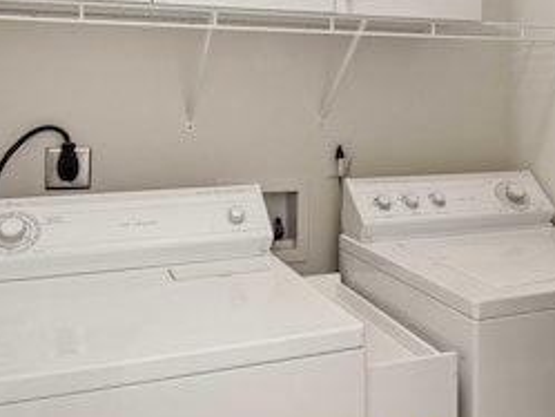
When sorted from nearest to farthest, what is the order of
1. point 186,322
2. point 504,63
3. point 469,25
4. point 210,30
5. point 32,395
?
point 32,395 → point 186,322 → point 210,30 → point 469,25 → point 504,63

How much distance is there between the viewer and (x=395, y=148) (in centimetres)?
222

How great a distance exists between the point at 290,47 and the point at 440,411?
1.24 metres

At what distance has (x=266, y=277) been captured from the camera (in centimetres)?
168

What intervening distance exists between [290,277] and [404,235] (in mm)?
511

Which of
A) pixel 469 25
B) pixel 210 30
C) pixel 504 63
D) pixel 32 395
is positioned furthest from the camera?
pixel 504 63

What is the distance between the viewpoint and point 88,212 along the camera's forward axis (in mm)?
1709

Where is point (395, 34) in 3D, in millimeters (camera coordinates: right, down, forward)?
(405, -597, 1874)

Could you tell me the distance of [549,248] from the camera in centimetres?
189

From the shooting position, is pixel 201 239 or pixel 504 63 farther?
pixel 504 63

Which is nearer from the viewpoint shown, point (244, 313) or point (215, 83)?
point (244, 313)

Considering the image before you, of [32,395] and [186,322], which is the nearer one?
[32,395]

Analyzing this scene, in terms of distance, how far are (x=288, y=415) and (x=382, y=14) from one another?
115 centimetres

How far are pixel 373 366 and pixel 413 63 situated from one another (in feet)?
4.11

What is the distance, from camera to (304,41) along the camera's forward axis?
6.65ft

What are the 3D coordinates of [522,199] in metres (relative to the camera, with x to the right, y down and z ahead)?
(0.93, -0.05, 2.16)

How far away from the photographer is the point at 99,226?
1.70 m

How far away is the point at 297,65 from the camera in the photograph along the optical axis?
2.04 metres

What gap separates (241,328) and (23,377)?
42cm

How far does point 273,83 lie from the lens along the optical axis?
2027mm

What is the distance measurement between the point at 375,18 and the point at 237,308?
97 cm

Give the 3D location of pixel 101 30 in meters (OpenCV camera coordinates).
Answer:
(-0.57, -0.58, 1.82)

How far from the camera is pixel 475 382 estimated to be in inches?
57.7
